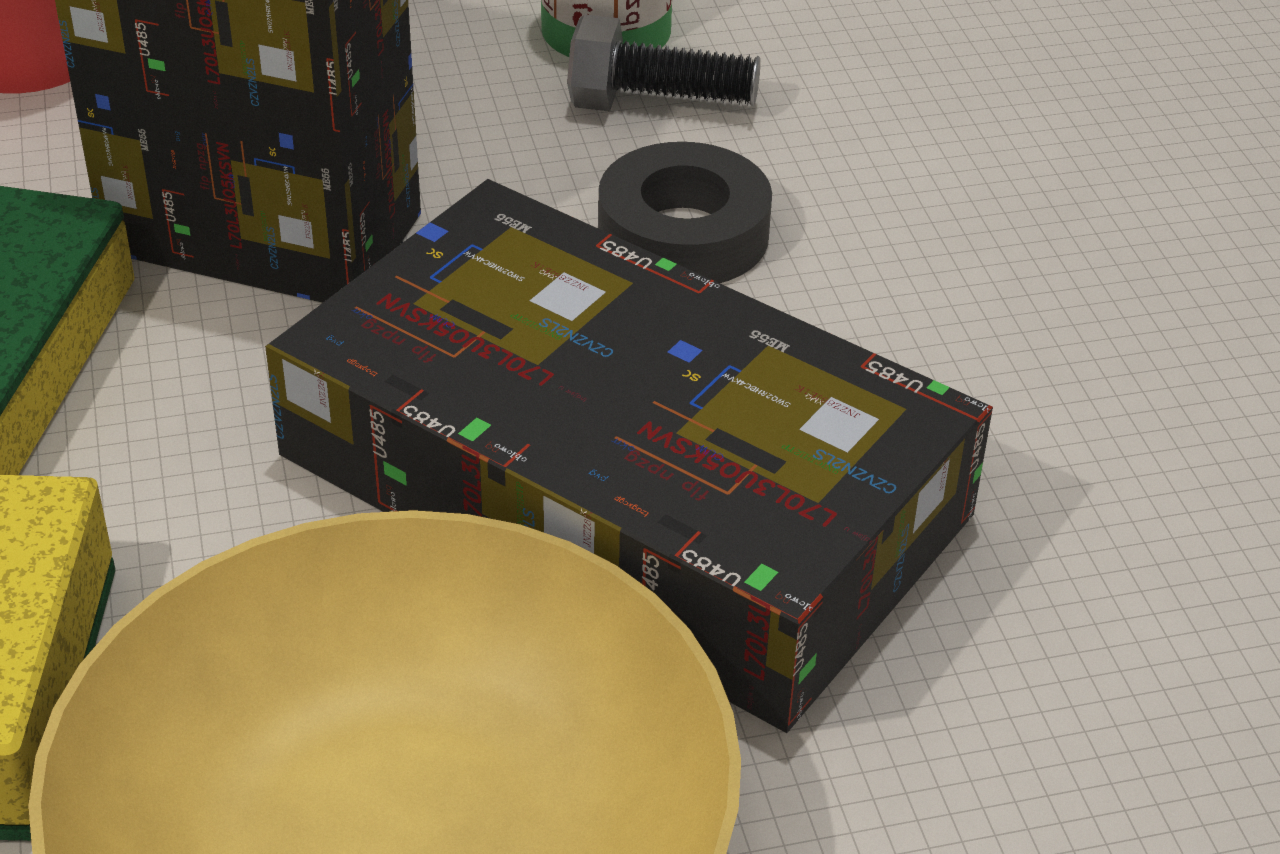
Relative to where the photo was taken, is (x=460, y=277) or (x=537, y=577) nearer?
(x=537, y=577)

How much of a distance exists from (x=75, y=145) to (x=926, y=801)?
42.3 cm

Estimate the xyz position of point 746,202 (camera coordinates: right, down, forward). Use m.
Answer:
(0.038, -0.080, 0.755)

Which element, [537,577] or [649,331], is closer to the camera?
[537,577]

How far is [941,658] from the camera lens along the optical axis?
0.623 metres

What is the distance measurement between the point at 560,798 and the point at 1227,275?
0.335m

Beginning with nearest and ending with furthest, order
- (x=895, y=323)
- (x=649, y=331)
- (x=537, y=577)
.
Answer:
(x=537, y=577)
(x=649, y=331)
(x=895, y=323)

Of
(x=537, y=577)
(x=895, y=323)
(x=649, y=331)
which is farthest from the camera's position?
(x=895, y=323)

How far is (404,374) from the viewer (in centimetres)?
64.0

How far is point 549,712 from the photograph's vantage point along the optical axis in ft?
1.950

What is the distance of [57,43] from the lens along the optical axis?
0.819m

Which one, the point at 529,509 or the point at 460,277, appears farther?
the point at 460,277

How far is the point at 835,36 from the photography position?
874 millimetres

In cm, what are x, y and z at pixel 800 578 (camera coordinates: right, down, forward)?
(4.4, 4.1, 58.1)

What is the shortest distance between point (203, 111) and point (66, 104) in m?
0.152

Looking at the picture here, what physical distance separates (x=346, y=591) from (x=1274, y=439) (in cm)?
30.9

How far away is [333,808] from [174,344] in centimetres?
21.1

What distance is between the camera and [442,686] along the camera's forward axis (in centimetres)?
60.4

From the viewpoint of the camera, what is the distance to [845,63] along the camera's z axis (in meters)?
0.859

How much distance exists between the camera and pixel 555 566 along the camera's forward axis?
0.602 metres

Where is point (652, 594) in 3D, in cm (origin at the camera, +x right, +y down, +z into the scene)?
(0.3, 4.6, 58.8)

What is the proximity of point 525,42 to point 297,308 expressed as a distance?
188 millimetres

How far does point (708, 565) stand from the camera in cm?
58.4
